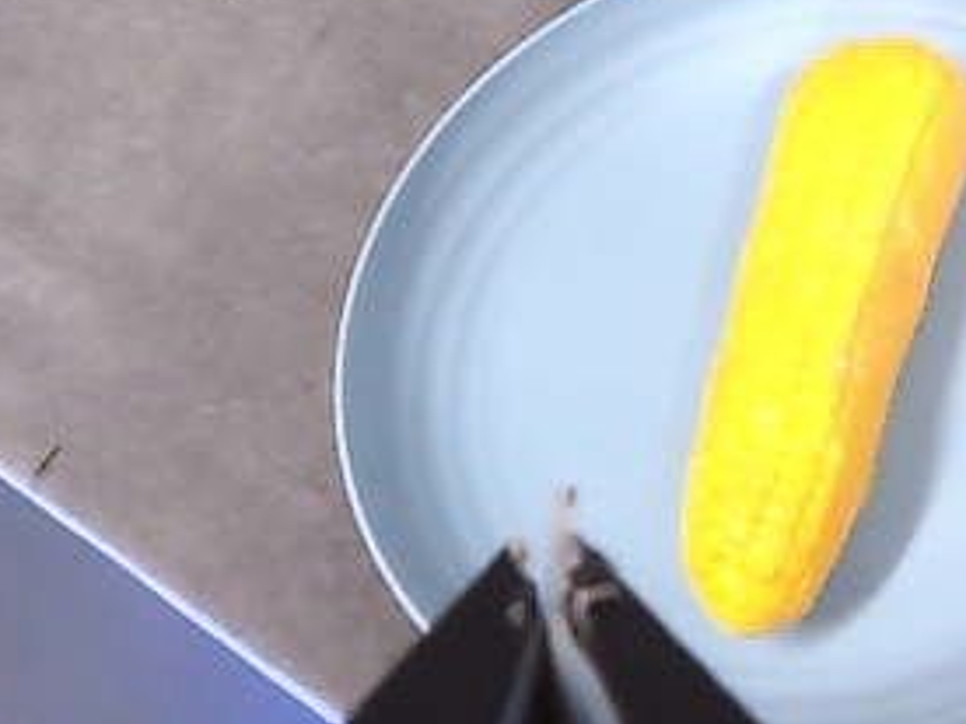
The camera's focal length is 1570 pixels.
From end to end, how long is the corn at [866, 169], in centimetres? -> 13.0
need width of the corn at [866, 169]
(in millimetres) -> 36
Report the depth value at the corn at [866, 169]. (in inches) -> 12.7
